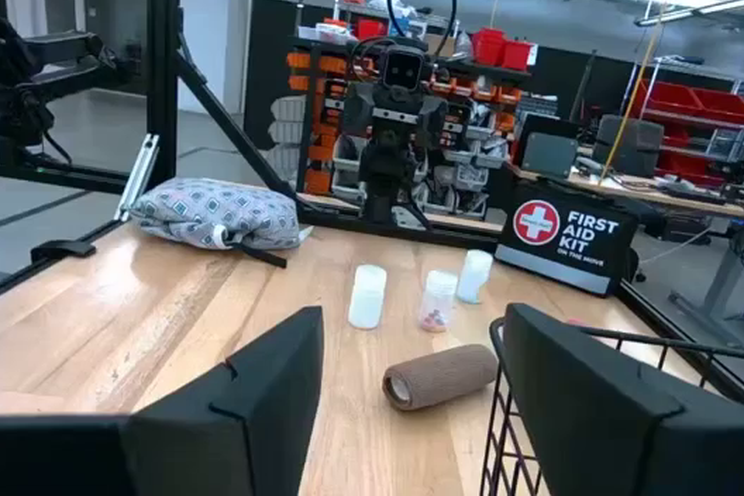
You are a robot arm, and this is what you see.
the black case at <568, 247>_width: 0.170 metres.
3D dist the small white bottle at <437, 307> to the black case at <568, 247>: 0.279 metres.
